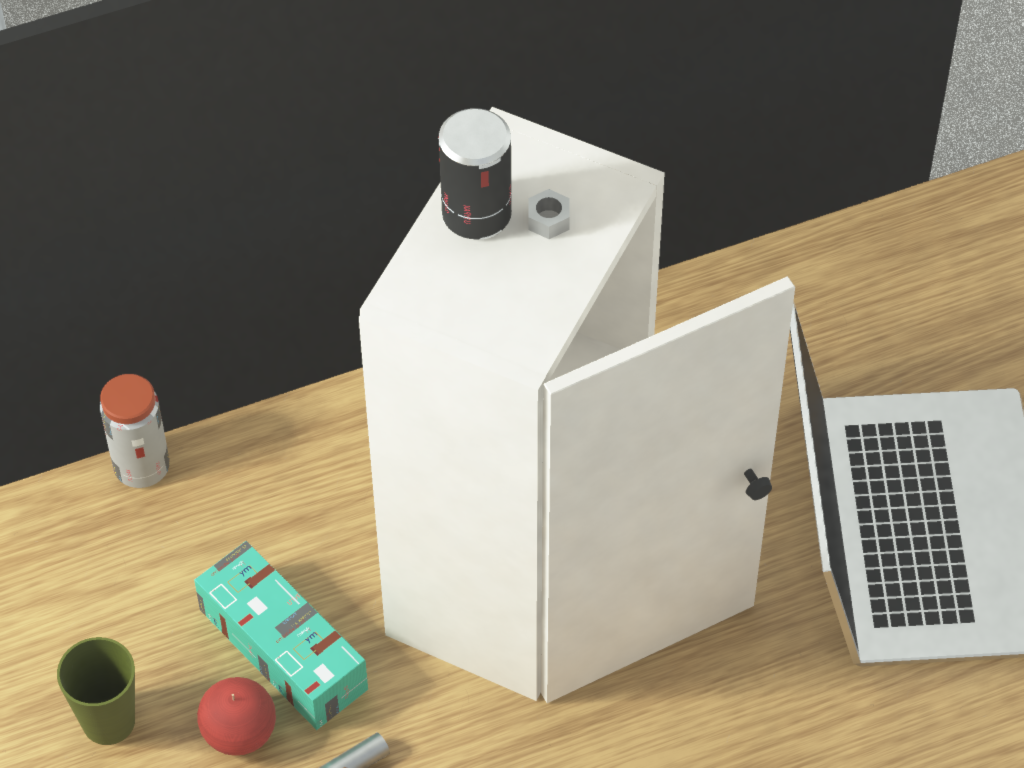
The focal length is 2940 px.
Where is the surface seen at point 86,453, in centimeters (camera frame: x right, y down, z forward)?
(-55.2, 9.0, 382.1)

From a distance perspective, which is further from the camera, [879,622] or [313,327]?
[313,327]

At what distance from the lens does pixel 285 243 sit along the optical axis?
3.623m

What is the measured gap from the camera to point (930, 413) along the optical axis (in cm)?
337.0

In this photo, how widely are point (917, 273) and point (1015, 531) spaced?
37.2cm

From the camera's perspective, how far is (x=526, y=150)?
9.276ft

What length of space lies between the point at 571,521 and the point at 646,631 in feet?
1.045

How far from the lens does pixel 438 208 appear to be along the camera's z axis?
2789 mm

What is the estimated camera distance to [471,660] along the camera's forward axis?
3177mm

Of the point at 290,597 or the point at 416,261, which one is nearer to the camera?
the point at 416,261

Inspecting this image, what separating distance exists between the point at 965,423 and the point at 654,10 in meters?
0.627

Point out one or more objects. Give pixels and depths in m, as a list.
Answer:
- jar [134,431]: 3.230 m
- nut [551,204]: 2.780 m

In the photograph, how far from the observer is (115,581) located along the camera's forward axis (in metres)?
3.266

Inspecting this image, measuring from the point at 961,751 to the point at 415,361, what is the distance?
0.815m

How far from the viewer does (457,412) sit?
9.098 feet

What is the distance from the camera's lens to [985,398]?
3381 millimetres

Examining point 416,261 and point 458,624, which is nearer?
point 416,261

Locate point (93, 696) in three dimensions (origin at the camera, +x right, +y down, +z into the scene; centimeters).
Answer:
(-45.0, 33.6, 316.9)
